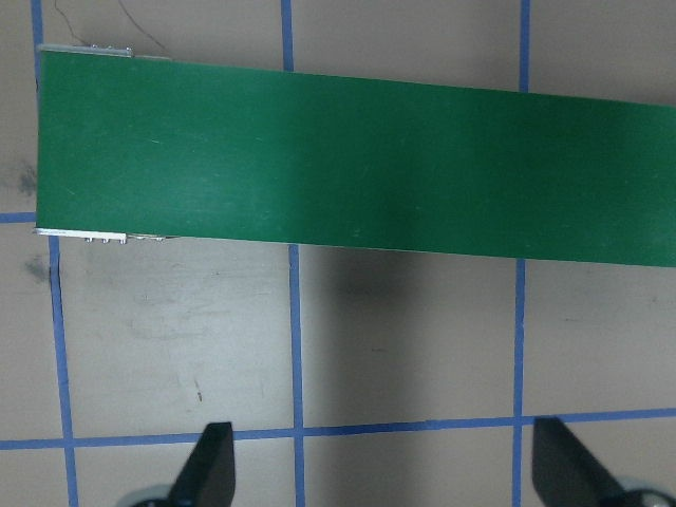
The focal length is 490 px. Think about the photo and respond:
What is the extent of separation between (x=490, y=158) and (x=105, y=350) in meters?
0.43

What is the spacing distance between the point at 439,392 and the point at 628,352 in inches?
8.56

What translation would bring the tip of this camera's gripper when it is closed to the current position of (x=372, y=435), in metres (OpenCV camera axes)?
(0.021, 0.142, 0.374)

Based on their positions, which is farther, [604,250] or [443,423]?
[443,423]

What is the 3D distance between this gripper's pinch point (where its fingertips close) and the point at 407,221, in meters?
0.30

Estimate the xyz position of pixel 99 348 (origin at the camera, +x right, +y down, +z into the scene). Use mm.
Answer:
(-252, 99, 507)

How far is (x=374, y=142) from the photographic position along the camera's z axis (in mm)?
439

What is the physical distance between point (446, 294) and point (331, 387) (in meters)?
0.16

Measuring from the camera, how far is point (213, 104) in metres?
0.43

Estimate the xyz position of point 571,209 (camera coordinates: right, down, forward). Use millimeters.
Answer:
(214, -40, 456)

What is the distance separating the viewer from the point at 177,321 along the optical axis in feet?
1.67

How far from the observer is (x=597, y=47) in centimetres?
51.4

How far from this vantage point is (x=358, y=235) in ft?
1.45

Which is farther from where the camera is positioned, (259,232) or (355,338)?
(355,338)

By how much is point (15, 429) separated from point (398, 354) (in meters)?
0.41

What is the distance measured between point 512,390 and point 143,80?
48.4 cm

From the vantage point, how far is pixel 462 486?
546mm

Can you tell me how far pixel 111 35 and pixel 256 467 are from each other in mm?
470

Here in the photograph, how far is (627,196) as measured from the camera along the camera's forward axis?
459 millimetres

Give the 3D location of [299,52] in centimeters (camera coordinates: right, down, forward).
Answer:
(-4.4, -20.3, 49.4)

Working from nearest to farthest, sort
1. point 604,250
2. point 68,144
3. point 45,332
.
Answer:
1. point 68,144
2. point 604,250
3. point 45,332

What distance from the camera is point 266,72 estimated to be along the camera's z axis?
0.43m

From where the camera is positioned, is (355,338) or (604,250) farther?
(355,338)

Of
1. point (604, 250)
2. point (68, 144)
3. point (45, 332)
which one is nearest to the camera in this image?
point (68, 144)

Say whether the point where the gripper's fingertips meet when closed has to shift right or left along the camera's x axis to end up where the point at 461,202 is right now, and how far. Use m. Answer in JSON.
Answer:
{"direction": "right", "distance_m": 0.097}

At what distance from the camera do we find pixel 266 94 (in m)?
0.43

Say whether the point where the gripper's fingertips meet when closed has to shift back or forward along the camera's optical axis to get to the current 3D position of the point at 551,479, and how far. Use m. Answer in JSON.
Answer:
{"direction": "back", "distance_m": 0.028}
